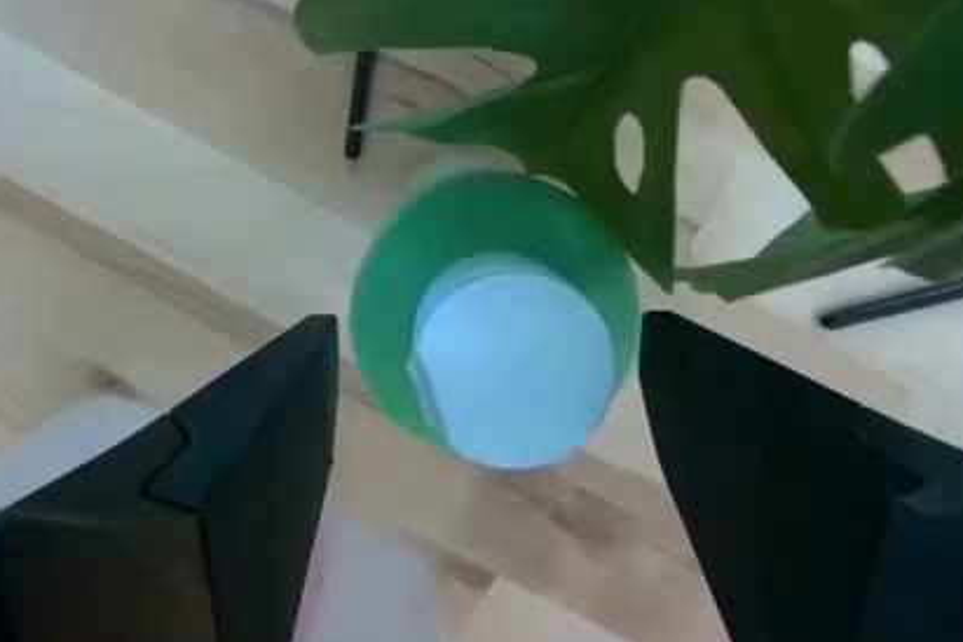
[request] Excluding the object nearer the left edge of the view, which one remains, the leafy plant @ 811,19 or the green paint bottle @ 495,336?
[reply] The leafy plant
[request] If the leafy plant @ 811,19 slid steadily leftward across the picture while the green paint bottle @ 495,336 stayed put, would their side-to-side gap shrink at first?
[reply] Yes
